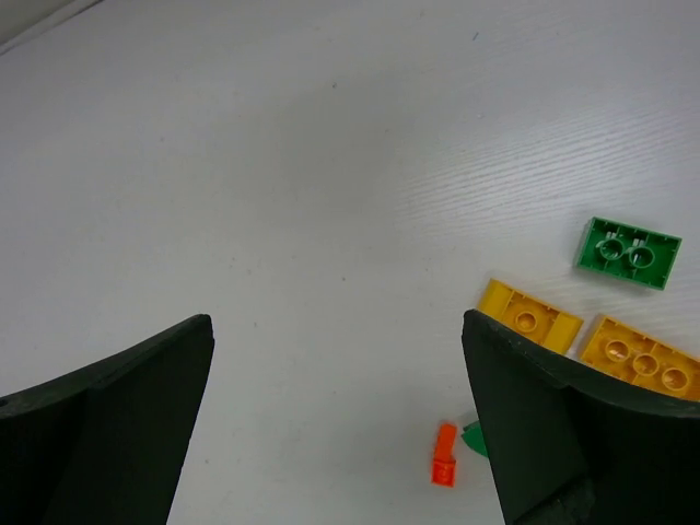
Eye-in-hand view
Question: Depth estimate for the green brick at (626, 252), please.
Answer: approx. 256 millimeters

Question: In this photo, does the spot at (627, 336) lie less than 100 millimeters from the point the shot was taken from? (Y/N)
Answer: N

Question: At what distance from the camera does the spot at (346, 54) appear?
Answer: approx. 338 millimeters

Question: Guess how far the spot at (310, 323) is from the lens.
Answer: approx. 344 millimeters

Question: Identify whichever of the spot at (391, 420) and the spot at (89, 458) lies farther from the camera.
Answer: the spot at (391, 420)

